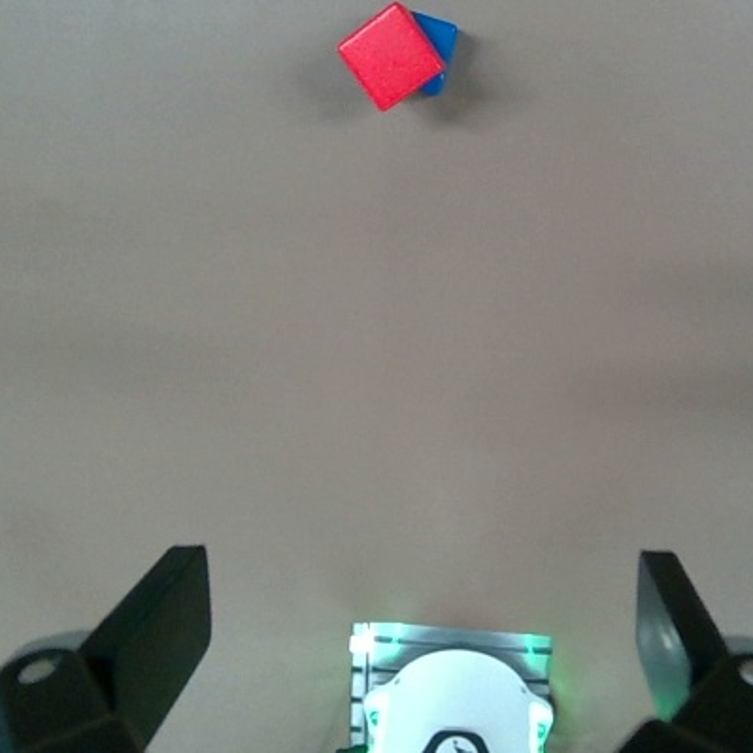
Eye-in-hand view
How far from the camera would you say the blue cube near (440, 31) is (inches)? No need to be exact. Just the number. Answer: 20
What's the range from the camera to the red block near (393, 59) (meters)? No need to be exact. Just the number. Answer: 0.47
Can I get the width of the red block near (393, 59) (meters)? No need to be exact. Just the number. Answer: 0.05
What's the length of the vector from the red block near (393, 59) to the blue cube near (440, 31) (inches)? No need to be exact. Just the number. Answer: 2
